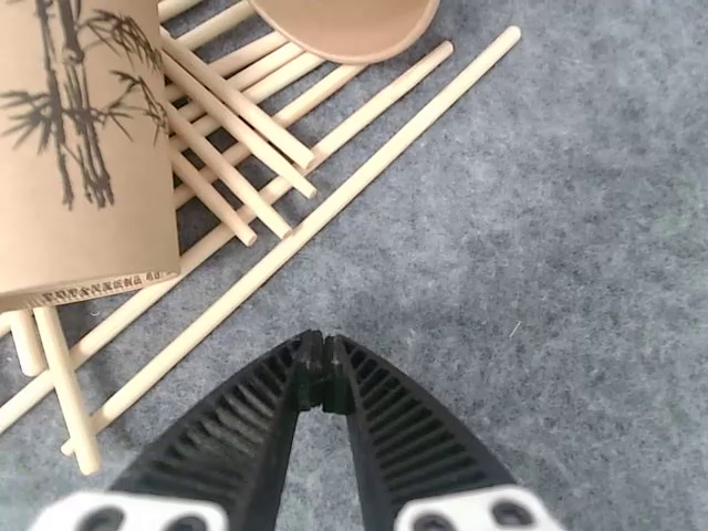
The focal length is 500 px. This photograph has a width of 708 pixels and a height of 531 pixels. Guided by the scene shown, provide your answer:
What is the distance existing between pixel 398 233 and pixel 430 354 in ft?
0.128

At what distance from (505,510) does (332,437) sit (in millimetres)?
79

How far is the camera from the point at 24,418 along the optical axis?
0.157m

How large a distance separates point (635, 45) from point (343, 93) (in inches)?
3.86

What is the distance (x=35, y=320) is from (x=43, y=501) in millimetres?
55

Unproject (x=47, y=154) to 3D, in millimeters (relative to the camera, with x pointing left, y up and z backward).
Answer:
(61, 21, -102)

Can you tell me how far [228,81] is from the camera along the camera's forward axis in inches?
6.73

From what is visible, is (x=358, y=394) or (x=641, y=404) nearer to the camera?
(x=358, y=394)

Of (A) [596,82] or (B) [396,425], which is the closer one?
(B) [396,425]

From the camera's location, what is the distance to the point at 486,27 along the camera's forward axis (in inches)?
6.77

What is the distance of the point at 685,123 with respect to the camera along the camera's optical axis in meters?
0.160

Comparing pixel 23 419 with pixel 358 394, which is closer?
pixel 358 394

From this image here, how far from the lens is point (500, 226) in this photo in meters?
0.159

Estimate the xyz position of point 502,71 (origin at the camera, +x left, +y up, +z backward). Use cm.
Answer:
(-5.1, 6.3, -16.9)

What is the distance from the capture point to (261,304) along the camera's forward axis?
0.159 meters

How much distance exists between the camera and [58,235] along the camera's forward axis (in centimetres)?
10.3

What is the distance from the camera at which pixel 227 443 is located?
93 mm

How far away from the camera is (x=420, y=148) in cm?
16.5

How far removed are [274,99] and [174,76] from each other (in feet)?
0.109

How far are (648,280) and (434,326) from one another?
2.59 inches

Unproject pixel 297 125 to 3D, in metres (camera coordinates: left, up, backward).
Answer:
(0.017, 0.046, -0.170)
